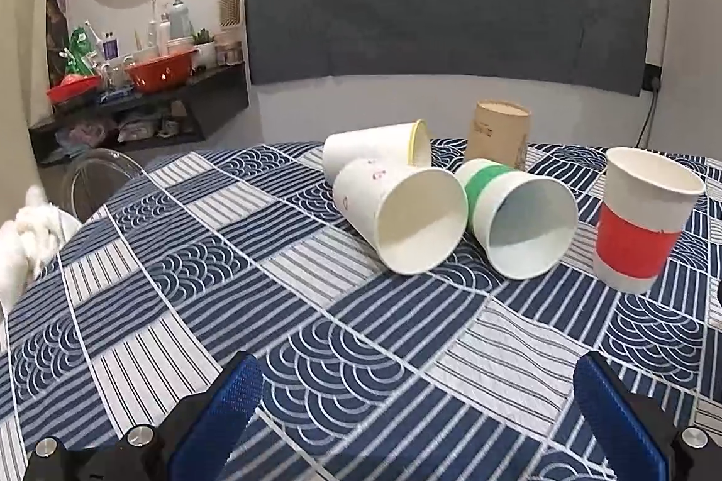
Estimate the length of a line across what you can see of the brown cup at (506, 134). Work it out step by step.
True size: about 5.3 cm
Opposite edges: (469, 128), (528, 138)
Size in pixels = sqrt((528 - 469)^2 + (138 - 128)^2) = 60 px
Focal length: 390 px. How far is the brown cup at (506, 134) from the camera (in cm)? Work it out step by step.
Depth = focal length * true size / size in pixels = 390 * 5.3 / 60 = 34.5 cm
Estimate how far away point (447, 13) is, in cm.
85.6
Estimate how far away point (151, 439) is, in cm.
6.0
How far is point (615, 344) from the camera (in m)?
0.210
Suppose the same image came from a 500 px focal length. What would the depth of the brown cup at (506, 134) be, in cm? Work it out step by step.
Depth = focal length * true size / size in pixels = 500 * 5.3 / 60 = 44.2 cm
